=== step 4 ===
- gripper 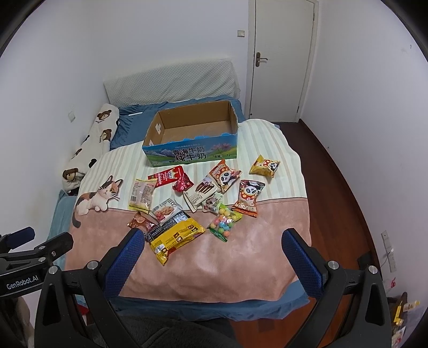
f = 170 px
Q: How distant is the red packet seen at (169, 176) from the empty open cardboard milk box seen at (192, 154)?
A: roughly 11.8 cm
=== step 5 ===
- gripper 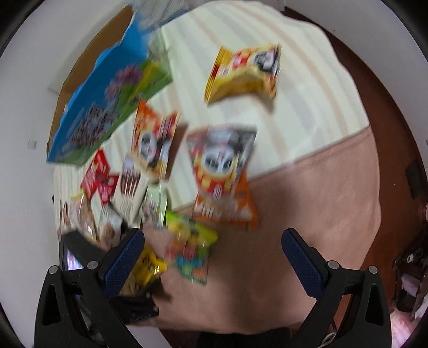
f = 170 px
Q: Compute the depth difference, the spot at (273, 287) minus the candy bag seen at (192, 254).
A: roughly -3.6 cm
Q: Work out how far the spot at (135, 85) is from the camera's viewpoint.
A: roughly 18.7 cm
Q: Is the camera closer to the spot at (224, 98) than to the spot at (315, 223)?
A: no
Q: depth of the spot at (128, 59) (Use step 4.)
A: roughly 125.2 cm
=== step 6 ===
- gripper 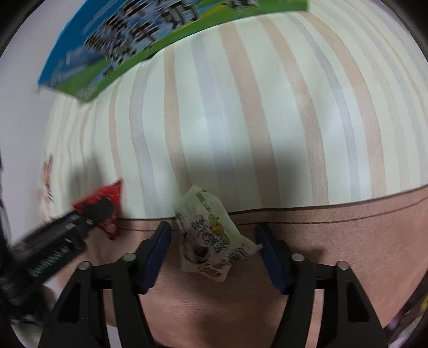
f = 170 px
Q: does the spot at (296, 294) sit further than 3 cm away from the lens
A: yes
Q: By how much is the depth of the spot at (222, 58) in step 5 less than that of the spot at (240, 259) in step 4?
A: 24.7 cm
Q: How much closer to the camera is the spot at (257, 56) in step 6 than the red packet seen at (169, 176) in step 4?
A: 46.9 cm
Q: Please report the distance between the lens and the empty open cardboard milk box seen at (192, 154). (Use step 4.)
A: roughly 57.4 cm
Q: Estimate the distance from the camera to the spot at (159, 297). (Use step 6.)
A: roughly 15.2 cm
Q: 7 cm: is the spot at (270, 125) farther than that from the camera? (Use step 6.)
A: yes
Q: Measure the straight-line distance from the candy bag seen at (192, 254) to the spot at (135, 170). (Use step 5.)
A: roughly 14.0 cm
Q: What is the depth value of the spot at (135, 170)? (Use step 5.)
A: roughly 21.7 cm
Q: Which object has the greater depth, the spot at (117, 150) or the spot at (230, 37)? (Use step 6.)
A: the spot at (117, 150)
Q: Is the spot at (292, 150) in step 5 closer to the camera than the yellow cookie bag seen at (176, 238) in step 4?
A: yes
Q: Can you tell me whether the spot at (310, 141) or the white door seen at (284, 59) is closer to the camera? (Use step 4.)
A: the white door seen at (284, 59)
